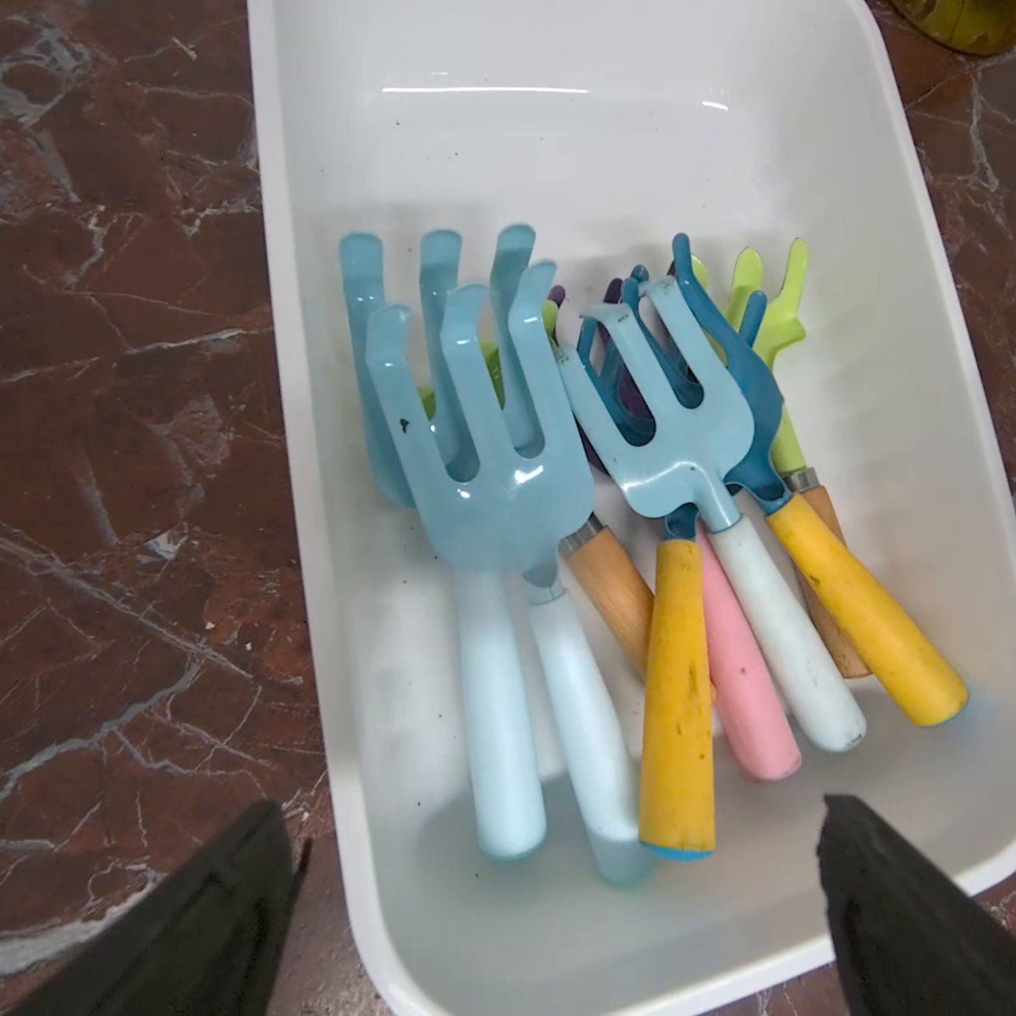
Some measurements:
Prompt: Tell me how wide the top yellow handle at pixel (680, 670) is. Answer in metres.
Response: About 0.023 m.

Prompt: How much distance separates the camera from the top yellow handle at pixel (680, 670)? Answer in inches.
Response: About 8.0 in.

